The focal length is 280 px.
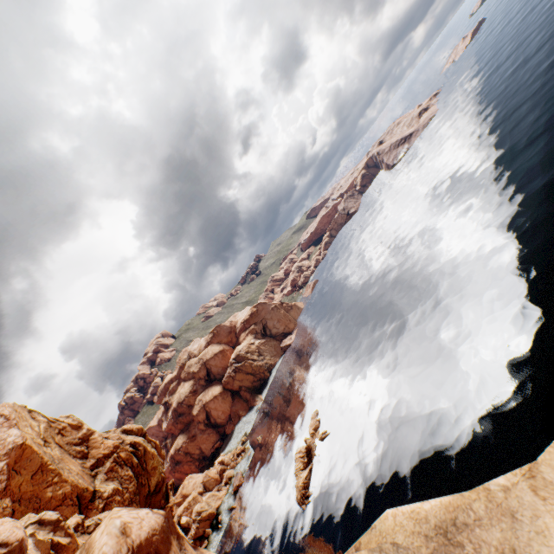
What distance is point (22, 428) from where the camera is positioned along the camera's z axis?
33812 millimetres

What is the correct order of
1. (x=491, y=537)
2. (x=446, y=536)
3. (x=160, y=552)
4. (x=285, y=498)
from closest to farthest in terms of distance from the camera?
(x=491, y=537) < (x=446, y=536) < (x=160, y=552) < (x=285, y=498)

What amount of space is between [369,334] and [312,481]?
29.3 meters

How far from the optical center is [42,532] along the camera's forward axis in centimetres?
1897

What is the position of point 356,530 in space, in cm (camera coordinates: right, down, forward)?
(976, 3119, 3412)

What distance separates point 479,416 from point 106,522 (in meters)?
36.2

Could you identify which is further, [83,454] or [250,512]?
[250,512]

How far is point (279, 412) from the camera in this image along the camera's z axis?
7750 centimetres

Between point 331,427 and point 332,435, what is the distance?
6.27ft

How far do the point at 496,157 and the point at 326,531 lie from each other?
241 feet

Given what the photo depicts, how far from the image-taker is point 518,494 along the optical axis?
3.82 meters

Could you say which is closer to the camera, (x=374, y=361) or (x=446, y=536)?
(x=446, y=536)

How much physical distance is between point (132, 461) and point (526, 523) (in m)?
52.3

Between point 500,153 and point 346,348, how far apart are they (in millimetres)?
52175

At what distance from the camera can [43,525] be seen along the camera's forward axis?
761 inches

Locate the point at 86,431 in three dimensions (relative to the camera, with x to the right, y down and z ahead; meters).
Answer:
(-28.64, 23.29, 41.75)

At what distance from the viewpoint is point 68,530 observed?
20.3m

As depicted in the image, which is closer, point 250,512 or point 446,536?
point 446,536

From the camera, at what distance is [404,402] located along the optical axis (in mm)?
39531

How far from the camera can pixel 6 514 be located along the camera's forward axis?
1079 inches

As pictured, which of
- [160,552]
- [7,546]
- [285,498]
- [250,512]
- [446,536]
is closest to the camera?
[446,536]

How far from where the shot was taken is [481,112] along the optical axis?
261 ft

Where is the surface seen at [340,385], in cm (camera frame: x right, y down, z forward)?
(1321, 2256, 5753)
